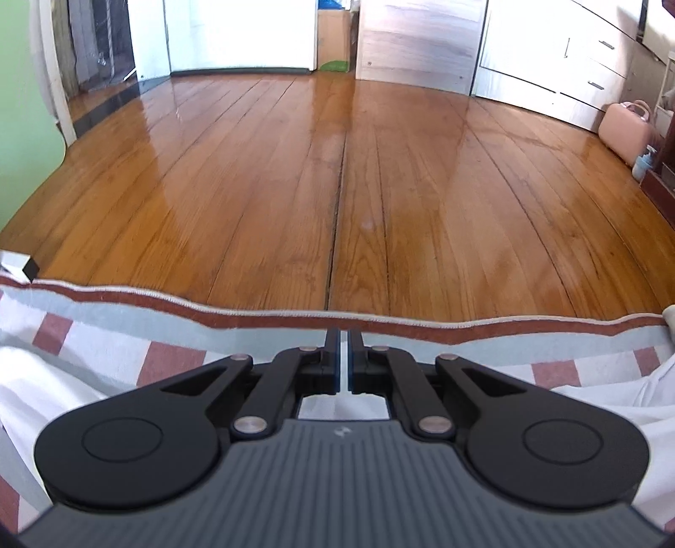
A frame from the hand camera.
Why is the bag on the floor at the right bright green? It's actually pink, not green.
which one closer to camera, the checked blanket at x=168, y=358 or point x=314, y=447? Comparing the checked blanket at x=168, y=358 and point x=314, y=447, the smaller distance from the camera belongs to point x=314, y=447.
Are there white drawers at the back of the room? Yes, at the back right.
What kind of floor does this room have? Shiny brown wooden planks.
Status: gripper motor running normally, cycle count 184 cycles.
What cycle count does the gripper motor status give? 184 cycles.
